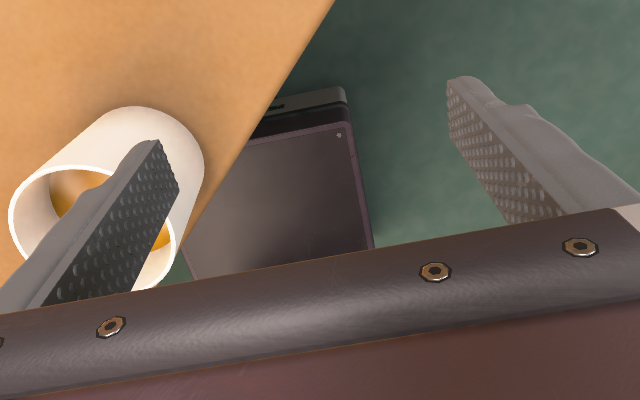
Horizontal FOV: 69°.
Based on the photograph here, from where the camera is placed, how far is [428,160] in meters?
1.142

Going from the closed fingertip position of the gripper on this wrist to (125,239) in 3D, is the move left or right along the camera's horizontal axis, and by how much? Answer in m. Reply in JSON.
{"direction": "left", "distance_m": 0.053}

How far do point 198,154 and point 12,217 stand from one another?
11.5 cm

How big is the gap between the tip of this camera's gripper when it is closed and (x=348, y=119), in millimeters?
678

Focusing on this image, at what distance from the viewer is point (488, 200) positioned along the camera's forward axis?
1.203m

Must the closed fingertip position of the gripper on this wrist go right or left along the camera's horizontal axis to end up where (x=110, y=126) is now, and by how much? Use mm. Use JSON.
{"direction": "left", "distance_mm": 117}

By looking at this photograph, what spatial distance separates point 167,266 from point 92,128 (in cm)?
9.6

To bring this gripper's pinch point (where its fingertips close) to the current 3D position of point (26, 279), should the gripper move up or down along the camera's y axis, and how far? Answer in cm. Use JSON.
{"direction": "down", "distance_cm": 4.3}

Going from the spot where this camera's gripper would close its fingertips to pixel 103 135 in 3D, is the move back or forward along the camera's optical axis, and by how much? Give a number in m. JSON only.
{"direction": "forward", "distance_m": 0.079}

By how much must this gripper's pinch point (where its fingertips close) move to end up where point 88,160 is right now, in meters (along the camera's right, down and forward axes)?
(-0.110, 0.005, 0.050)

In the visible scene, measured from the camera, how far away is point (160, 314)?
0.073m

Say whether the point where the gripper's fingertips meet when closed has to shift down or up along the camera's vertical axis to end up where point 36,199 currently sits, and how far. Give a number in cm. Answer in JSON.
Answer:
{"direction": "down", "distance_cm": 2.4}

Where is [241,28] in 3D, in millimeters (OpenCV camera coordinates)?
(-48, -106, 289)

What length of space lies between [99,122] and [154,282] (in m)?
0.105

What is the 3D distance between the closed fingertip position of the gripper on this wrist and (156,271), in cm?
14.5

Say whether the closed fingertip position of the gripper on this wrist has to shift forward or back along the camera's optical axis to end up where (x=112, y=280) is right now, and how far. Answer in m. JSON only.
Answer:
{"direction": "back", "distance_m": 0.052}

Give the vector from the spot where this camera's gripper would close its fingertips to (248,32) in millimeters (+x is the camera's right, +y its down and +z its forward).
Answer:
(-39, -79, 106)

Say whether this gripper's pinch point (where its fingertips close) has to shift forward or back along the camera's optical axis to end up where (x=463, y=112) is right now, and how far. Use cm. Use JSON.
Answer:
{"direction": "back", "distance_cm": 2.7}

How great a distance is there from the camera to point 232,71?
30.2 centimetres

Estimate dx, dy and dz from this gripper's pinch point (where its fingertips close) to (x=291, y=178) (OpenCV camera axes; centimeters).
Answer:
(-4.8, -1.6, 70.2)
